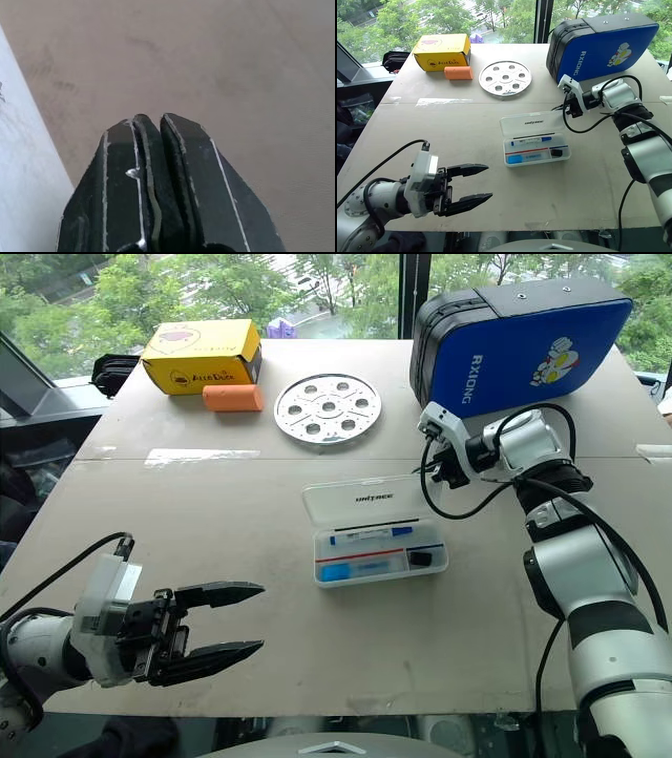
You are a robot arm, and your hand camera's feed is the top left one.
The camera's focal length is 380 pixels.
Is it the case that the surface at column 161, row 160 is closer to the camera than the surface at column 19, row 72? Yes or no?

yes

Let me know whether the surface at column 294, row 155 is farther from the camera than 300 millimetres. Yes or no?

no

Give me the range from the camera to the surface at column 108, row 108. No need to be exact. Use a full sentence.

The picture puts the surface at column 108, row 108 at a depth of 147 millimetres.

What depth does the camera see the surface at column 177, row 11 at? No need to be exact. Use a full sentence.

From the lens, the surface at column 177, row 11 is about 155 millimetres away.

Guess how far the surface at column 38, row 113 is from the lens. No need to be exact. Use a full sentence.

The camera sees the surface at column 38, row 113 at a depth of 134 millimetres.

